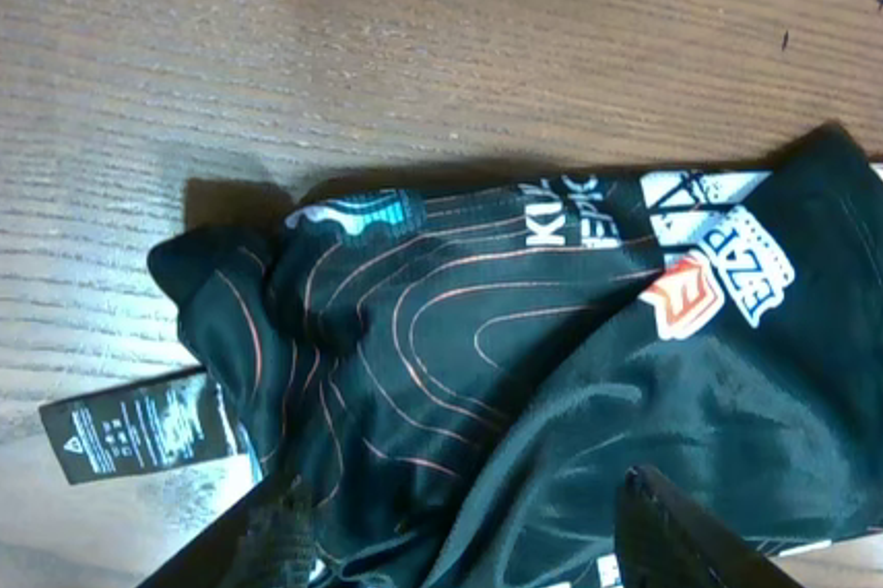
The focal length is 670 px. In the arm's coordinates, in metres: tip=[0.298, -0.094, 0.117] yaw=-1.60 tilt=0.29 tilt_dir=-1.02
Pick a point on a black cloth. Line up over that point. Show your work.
Black cloth: at (811, 333)
Spot straight below the gripper: (370, 263)
Gap right in the image ~ 0.146 m
Gap up in the image ~ -0.028 m
Image right, in the arm's axes = (cos(yaw), sin(yaw)) = (cos(-1.60), sin(-1.60)) = (-0.029, -1.000)
Image up, in the arm's axes = (-sin(yaw), cos(yaw)) = (1.000, -0.029)
Move = gap right * image right + gap up * image up = 0.146 * (-0.029, -1.000) + (-0.028) * (1.000, -0.029) = (-0.032, -0.145) m
New position = tip + move = (0.298, -0.094) + (-0.032, -0.145) = (0.266, -0.239) m
Distance to move = sqrt((-0.032)**2 + (-0.145)**2) = 0.148 m
Already lined up (within 0.02 m)? 0.148 >= 0.02, so no
